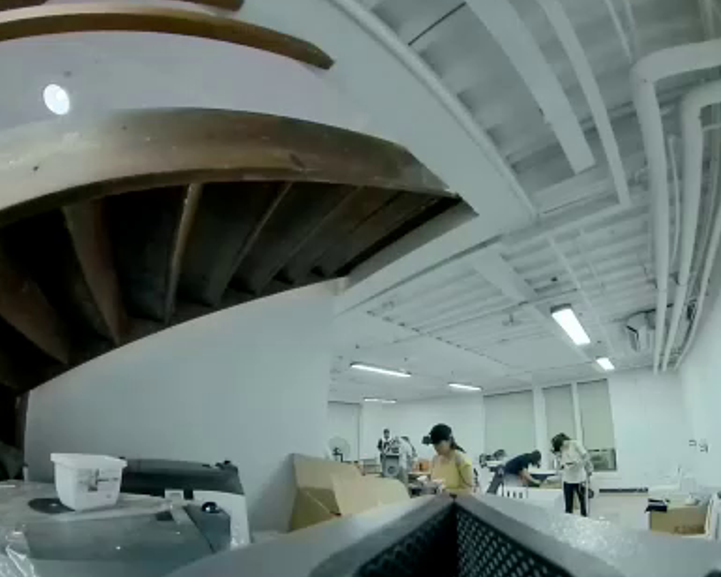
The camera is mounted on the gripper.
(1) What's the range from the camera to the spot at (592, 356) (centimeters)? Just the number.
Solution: 343
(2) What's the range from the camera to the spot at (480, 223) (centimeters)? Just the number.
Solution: 144
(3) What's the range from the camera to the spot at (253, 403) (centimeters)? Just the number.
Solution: 168
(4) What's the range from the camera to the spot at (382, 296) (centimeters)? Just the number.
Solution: 231
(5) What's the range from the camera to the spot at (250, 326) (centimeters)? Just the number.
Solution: 182
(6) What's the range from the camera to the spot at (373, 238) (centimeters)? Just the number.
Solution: 173
